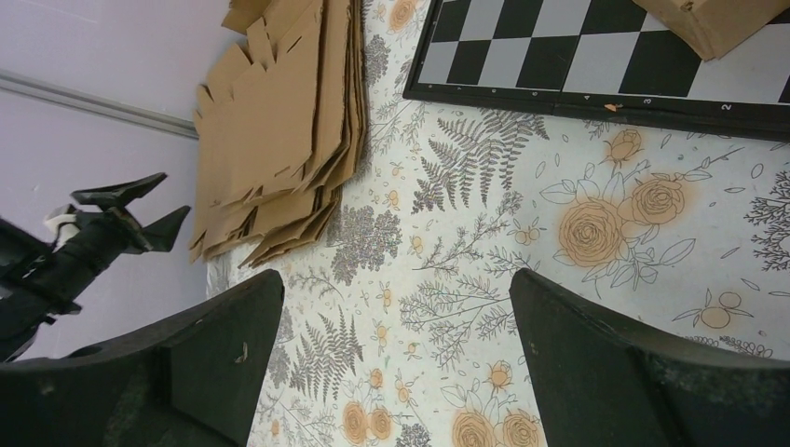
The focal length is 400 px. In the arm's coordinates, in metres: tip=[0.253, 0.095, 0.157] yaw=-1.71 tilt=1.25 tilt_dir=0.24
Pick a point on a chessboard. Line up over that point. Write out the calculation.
Chessboard: at (566, 58)
Going straight down, the gripper lands at: (584, 289)
Error right in the image: about 0.013 m (measured in the arm's xy plane; from this camera angle, the point appears left of the landing spot)
Error up in the image: about 0.145 m
Image right, in the arm's axes = (cos(yaw), sin(yaw)) = (cos(-1.71), sin(-1.71)) = (-0.139, -0.990)
Image up, in the arm's axes = (-sin(yaw), cos(yaw)) = (0.990, -0.139)
Move = error right * image right + error up * image up = 0.013 * (-0.139, -0.990) + 0.145 * (0.990, -0.139) = (0.142, -0.033) m
Goal = tip + move = (0.253, 0.095) + (0.142, -0.033) = (0.395, 0.062) m
Distance to move = sqrt(0.142^2 + (-0.033)^2) = 0.146 m
Lined up already (within 0.02 m)? 0.146 >= 0.02, so no
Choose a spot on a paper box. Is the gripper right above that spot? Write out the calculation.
Paper box: at (715, 23)
Going straight down, the gripper lands at: (584, 289)
Error right in the image: about 0.091 m
Error up in the image: about 0.109 m
Image right, in the arm's axes = (cos(yaw), sin(yaw)) = (cos(-1.71), sin(-1.71)) = (-0.139, -0.990)
Image up, in the arm's axes = (-sin(yaw), cos(yaw)) = (0.990, -0.139)
Move = error right * image right + error up * image up = 0.091 * (-0.139, -0.990) + 0.109 * (0.990, -0.139) = (0.095, -0.105) m
Goal = tip + move = (0.253, 0.095) + (0.095, -0.105) = (0.348, -0.010) m
Distance to move = sqrt(0.095^2 + (-0.105)^2) = 0.142 m
Lined up (within 0.02 m)? 0.142 >= 0.02, so no
